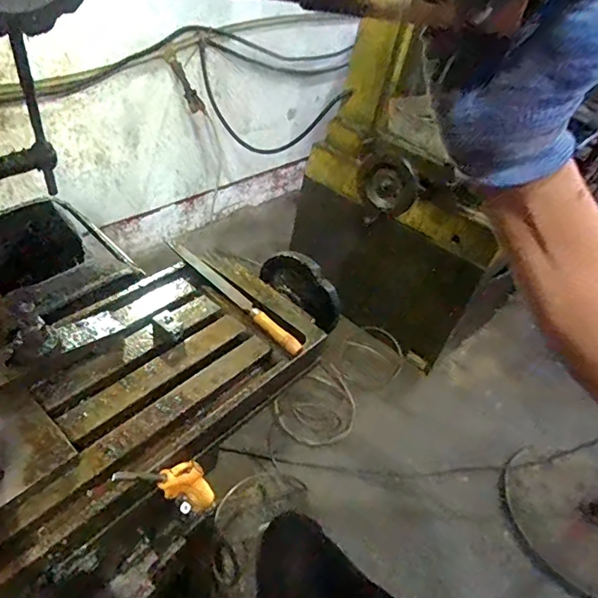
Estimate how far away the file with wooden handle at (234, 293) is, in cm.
65.1
